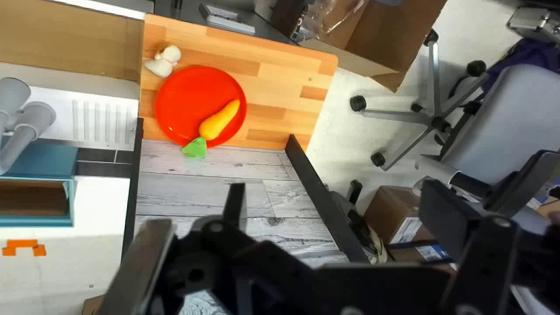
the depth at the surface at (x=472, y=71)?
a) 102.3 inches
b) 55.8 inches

b)

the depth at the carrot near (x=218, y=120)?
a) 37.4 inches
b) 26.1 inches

b)

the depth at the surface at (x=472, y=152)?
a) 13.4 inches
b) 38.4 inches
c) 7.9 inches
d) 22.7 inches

b)

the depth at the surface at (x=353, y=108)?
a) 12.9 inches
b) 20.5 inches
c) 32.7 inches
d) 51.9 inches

d)

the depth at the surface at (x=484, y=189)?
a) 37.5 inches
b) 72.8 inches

a)

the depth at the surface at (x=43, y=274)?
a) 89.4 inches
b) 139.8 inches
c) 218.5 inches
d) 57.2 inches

d)

